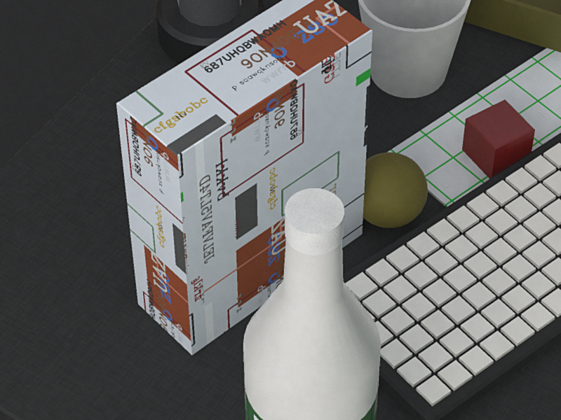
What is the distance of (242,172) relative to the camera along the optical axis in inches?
43.43

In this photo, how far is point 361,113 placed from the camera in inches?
45.72

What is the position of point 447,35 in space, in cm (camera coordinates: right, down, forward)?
(12.2, -12.8, 129.6)

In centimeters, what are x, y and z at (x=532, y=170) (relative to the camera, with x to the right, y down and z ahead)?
(18.2, -2.9, 127.9)

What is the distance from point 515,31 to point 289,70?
1.153ft

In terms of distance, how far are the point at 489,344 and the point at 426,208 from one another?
0.140 m

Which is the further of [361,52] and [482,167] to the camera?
[482,167]

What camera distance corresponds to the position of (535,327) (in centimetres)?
119.1

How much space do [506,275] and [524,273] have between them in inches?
0.49

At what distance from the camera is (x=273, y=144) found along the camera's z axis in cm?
110.8

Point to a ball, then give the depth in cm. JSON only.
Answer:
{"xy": [393, 190], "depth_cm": 123.0}

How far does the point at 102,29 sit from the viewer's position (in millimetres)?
2267

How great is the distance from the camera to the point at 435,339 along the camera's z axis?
3.895 ft

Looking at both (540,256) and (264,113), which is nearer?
(264,113)

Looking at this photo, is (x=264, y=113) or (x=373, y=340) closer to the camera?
(x=373, y=340)

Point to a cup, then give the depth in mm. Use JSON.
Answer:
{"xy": [412, 50], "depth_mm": 1299}

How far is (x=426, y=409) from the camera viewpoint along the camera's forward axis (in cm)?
115.1

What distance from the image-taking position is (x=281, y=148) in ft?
3.669

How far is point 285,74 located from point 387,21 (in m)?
0.299
